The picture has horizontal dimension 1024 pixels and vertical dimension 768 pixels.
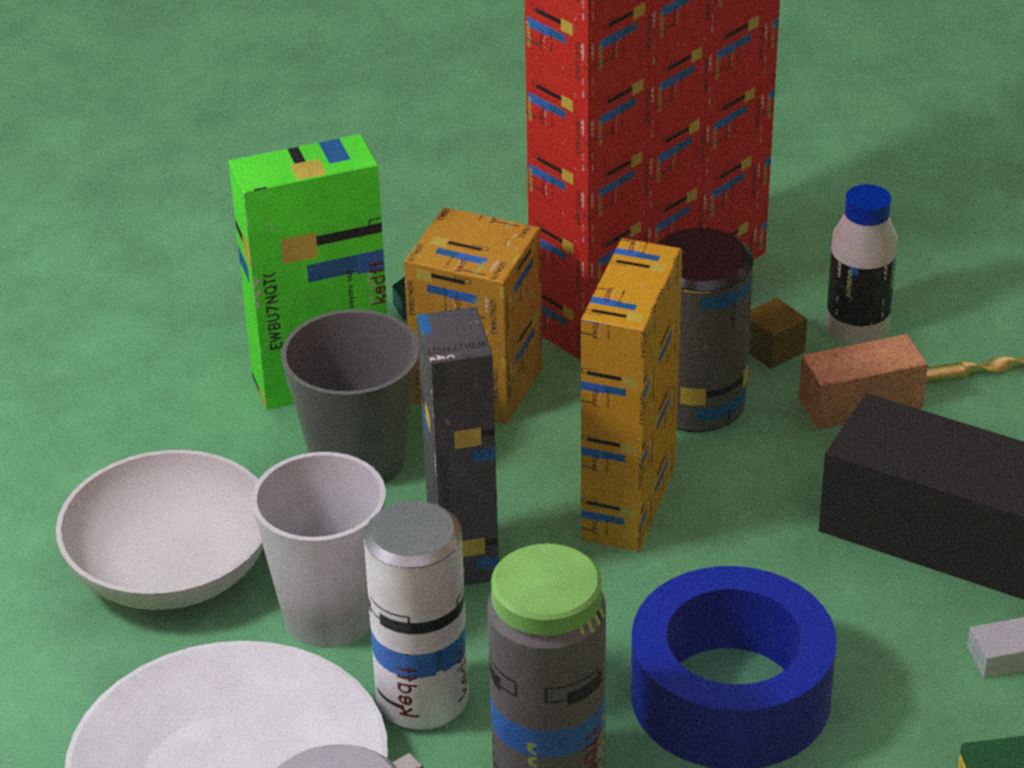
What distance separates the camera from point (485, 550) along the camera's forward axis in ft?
4.774

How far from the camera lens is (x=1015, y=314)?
1.672m

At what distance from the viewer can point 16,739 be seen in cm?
137.9

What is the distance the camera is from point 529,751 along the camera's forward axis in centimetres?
129.5

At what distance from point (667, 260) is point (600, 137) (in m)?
0.132

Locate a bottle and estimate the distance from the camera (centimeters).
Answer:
[862,267], 161.0 centimeters

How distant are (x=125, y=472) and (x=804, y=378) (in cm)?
44.2

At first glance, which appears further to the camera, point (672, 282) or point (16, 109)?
point (16, 109)

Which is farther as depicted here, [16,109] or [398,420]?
[16,109]

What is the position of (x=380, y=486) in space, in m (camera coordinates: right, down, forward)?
(-0.076, 0.059, 1.397)

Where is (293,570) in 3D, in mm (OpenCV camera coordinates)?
(-125, 107, 1385)

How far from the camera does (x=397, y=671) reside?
134.7 cm

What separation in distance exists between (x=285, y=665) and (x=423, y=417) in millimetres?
167

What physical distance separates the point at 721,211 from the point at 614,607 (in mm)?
342

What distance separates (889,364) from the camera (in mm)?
1570

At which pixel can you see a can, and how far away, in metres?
(712, 327), 1.521 metres

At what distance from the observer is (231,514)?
1505 mm

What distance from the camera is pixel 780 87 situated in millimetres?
1907

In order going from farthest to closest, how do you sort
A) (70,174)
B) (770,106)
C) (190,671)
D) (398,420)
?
(70,174)
(770,106)
(398,420)
(190,671)
